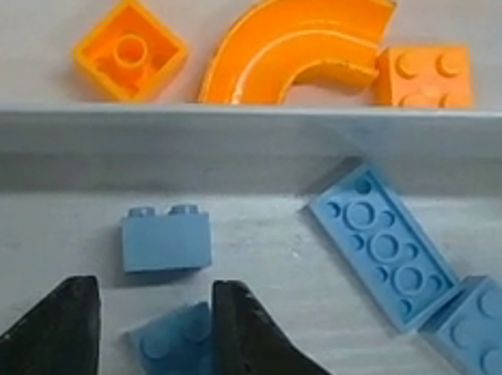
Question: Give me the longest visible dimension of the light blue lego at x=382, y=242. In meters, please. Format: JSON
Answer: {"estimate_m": 0.031}

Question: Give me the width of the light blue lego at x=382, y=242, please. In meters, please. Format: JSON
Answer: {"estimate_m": 0.015}

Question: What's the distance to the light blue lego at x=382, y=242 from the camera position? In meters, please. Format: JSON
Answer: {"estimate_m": 0.168}

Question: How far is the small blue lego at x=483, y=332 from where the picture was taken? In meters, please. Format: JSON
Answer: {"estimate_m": 0.161}

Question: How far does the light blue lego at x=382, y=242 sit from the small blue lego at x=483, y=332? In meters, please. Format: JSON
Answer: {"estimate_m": 0.026}

